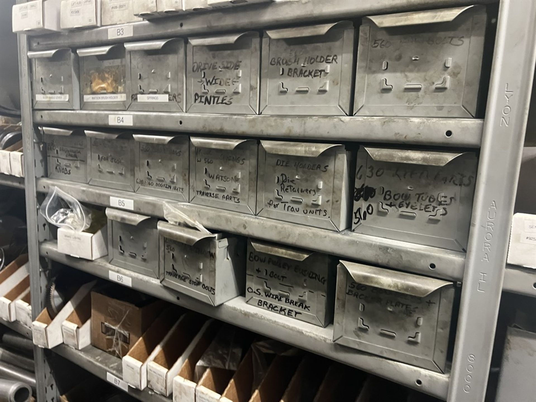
**Question:** How far does the point at (x=40, y=170) lie from the point of view of this shot? Tell me briefly.
**Answer:** Around 1.069 m.

**Question:** From the camera, how far is the cardboard box located at (x=148, y=348)? Tell me briefly.
**Answer:** Close to 0.964 m.

**Question:** How far away does the galvanized metal bin located at (x=421, y=64) sit from the point where this was shot? Tell me briefly.
**Answer:** 0.676 m or so.

**Question:** How far does the camera sit from the printed white label tag located at (x=105, y=97)? Tell me briefly.
**Answer:** I'd say 0.949 m.

